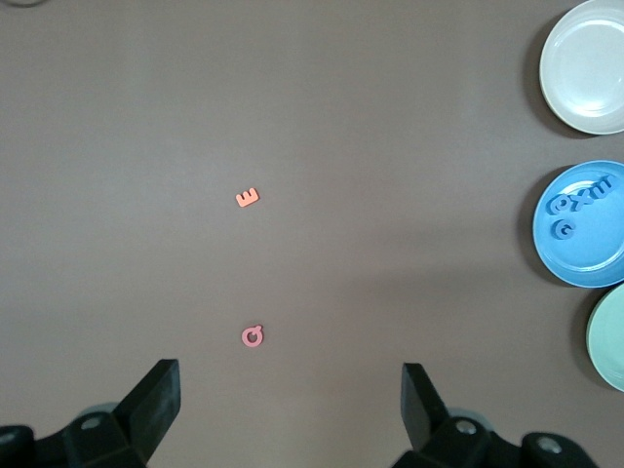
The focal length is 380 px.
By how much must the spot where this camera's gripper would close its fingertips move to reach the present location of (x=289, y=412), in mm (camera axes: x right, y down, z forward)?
(-33, 231, 468)

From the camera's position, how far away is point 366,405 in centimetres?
63.1

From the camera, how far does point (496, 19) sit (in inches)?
22.74

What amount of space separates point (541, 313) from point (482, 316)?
0.325ft

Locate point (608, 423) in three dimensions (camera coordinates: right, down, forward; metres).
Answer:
(0.498, 0.314, 0.636)

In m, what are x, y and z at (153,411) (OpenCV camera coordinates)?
(-0.055, 0.059, 0.127)

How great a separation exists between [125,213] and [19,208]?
171mm

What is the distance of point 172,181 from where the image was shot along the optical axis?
23.54 inches

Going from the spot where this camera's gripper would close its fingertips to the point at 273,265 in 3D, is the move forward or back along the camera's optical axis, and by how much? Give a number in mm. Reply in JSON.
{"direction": "forward", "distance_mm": 446}

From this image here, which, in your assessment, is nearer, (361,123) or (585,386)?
(361,123)

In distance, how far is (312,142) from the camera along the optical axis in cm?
59.3

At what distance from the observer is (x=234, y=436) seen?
2.085 feet

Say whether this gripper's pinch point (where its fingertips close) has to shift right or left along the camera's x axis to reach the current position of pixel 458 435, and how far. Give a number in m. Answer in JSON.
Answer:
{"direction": "right", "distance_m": 0.049}

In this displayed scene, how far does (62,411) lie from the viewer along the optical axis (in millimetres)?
630

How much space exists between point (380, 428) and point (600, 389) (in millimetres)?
375

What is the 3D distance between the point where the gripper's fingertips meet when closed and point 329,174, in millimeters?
464

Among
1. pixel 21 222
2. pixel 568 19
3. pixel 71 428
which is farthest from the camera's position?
pixel 21 222

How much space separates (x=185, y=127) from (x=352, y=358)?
45.8 cm

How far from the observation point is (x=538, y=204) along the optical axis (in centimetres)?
57.7

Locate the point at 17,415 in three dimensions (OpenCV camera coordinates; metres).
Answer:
(-0.500, 0.298, 0.631)

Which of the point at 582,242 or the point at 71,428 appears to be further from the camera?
the point at 582,242

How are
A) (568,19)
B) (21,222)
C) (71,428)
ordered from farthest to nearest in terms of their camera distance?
(21,222) > (568,19) > (71,428)

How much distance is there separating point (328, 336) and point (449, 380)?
218 mm

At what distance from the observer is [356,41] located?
580mm

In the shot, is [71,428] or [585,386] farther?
[585,386]

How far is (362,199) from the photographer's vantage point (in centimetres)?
60.1

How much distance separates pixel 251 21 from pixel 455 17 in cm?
31.5
